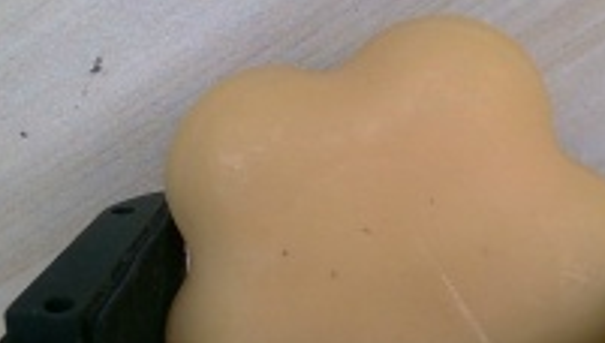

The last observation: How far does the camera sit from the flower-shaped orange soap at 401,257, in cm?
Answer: 7.7cm.
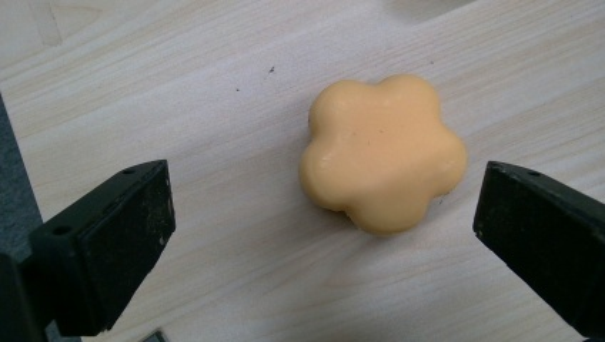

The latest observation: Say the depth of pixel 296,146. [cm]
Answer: 15.0cm.
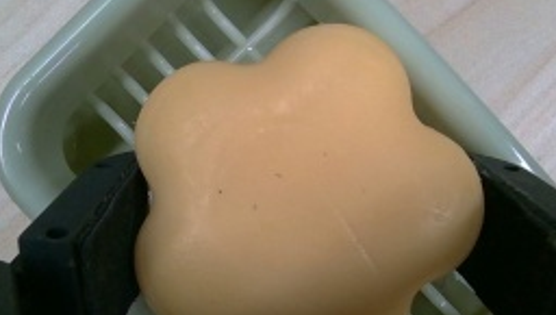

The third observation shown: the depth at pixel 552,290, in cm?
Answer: 7.2cm.
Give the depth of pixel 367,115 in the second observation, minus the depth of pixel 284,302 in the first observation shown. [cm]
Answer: 4.1cm.
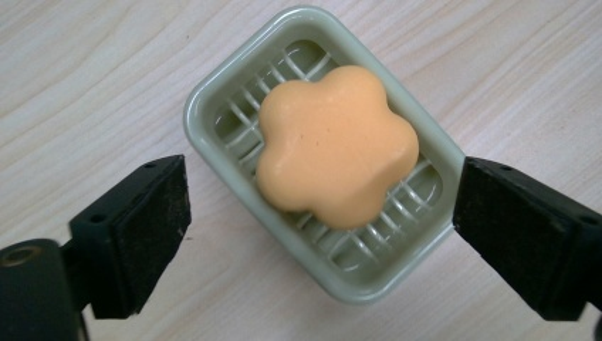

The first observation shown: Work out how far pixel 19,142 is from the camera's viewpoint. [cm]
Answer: 13.4cm.
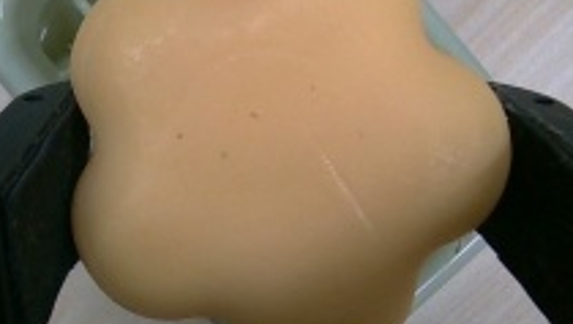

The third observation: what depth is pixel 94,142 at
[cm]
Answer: 11.6cm.
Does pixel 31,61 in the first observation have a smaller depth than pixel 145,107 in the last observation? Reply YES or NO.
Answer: NO.
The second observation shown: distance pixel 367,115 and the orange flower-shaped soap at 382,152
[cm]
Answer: 1.5cm.
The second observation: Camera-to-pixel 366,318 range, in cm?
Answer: 14.2cm.
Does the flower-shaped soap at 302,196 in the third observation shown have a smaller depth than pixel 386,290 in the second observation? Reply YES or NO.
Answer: YES.
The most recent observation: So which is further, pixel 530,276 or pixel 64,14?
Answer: Pixel 64,14.
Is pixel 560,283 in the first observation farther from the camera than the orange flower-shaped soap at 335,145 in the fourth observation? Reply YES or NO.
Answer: NO.
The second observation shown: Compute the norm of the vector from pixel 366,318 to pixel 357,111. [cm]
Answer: 9.4cm.
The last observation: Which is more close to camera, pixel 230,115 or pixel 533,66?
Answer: Pixel 230,115.
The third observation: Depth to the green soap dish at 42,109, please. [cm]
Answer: 9.8cm.
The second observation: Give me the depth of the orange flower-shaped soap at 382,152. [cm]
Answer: 11.6cm.
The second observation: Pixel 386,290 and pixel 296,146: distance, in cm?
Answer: 7.9cm.
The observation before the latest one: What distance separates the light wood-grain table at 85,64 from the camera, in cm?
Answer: 16.6cm.
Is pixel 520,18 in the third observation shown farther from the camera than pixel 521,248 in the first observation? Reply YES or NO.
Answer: YES.
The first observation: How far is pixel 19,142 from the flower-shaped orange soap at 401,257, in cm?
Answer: 8.9cm.
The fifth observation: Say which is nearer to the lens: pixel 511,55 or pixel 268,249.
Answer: Pixel 268,249.
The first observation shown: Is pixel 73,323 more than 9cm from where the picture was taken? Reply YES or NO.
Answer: NO.
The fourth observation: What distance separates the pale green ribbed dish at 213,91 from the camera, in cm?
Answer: 13.3cm.
